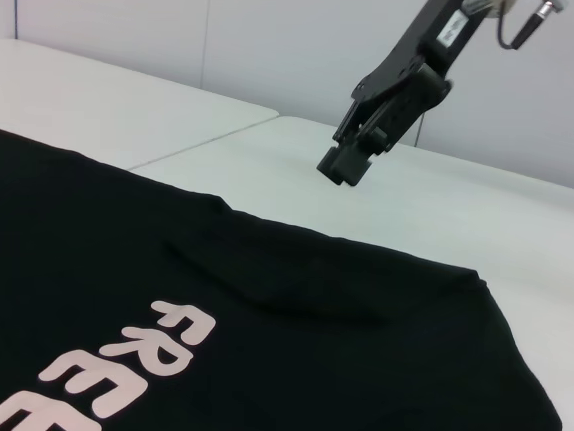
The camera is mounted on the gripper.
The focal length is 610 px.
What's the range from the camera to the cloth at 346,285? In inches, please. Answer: 17.8 inches
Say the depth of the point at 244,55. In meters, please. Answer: 0.903 meters
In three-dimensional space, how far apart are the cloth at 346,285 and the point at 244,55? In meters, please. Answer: 0.547 meters
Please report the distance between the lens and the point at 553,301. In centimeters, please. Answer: 49.3 centimeters
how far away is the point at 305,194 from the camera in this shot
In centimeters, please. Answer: 61.9 centimeters
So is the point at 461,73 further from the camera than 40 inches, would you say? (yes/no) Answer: no
